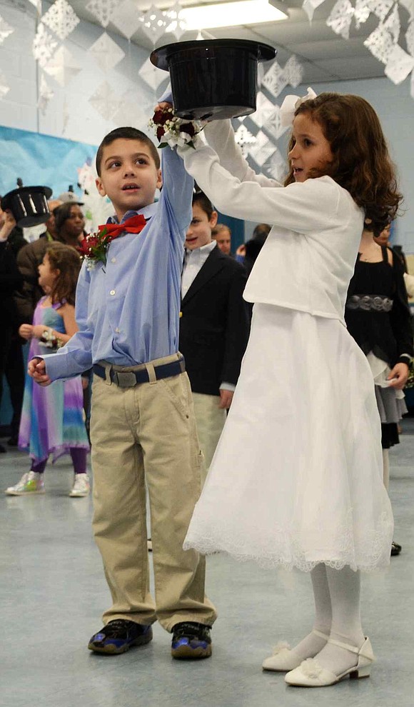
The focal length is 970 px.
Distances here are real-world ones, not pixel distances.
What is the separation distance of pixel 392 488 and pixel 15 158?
169 inches

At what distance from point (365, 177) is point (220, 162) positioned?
34 cm

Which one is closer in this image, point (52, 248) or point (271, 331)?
point (271, 331)

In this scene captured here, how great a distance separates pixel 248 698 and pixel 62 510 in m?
2.59

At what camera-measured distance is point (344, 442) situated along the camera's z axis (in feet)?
6.87

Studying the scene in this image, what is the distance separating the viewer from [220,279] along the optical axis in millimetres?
3662

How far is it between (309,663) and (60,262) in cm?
346

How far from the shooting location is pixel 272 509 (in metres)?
2.04

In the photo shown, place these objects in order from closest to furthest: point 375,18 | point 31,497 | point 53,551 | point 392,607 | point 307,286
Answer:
point 307,286 → point 392,607 → point 53,551 → point 31,497 → point 375,18

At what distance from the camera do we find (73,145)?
8539 millimetres

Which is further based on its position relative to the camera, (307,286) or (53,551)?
(53,551)

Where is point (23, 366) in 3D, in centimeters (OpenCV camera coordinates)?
(-137, 10, 728)

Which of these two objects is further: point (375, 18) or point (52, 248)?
point (375, 18)

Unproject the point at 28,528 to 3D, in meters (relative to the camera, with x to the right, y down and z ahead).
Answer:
(-0.75, 0.74, 4.11)

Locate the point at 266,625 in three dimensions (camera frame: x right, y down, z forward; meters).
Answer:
(0.16, 0.74, 2.63)

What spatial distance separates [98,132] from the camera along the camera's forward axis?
30.0ft

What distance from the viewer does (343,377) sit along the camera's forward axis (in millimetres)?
2139

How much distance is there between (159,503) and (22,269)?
462 cm

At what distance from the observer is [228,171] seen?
2.14m

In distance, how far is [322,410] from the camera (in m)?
2.06

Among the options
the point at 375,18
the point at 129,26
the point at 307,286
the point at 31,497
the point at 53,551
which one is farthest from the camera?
the point at 375,18

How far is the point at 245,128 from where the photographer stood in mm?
10281

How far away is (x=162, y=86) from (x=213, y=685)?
9.05m
